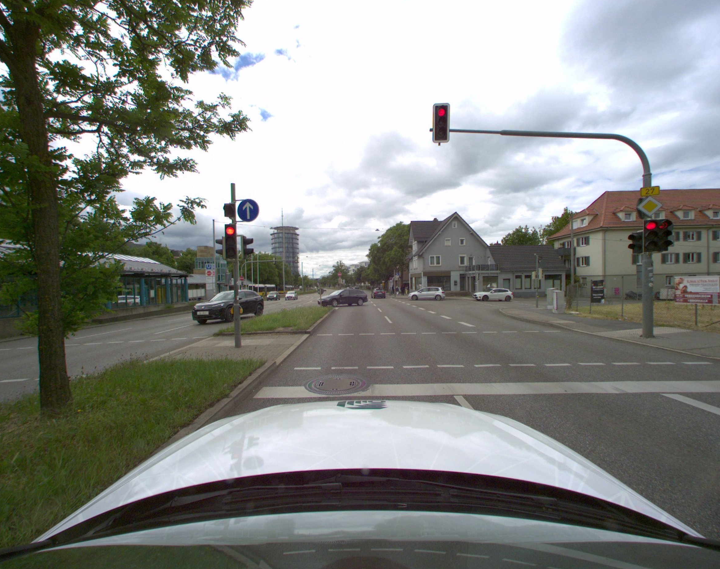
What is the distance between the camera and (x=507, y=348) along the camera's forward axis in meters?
7.37

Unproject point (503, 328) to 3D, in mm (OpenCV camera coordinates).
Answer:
(5222, 1575, 10901)

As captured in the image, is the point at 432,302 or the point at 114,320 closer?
the point at 114,320

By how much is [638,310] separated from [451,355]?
492 inches

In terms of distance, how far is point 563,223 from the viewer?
52979 mm

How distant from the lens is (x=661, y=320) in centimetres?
1036

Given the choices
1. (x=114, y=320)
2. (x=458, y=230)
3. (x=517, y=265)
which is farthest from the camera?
(x=458, y=230)

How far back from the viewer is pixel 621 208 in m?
40.8

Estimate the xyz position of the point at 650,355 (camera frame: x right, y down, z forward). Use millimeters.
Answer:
(6265, 1520, 6475)

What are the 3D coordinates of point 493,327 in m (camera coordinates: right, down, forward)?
(4.97, 1.60, 11.13)

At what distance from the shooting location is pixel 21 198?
122 inches

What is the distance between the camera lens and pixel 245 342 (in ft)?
28.2

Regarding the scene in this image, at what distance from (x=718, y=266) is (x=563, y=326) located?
49704mm

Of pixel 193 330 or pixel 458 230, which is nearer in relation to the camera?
pixel 193 330

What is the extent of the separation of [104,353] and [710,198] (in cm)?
6826

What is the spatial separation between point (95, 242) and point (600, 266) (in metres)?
51.1

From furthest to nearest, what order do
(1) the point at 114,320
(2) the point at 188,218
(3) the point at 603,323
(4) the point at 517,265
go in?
(4) the point at 517,265, (1) the point at 114,320, (3) the point at 603,323, (2) the point at 188,218

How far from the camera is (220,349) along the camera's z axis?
7.59 m

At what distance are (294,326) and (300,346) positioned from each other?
9.47ft

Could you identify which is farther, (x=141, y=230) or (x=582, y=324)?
(x=582, y=324)

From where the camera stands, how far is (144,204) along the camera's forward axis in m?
4.12

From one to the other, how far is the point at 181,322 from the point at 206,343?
940 cm

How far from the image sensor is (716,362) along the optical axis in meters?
5.93
